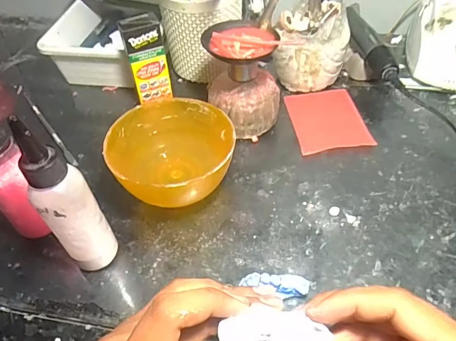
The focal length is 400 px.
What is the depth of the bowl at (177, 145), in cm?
36.9
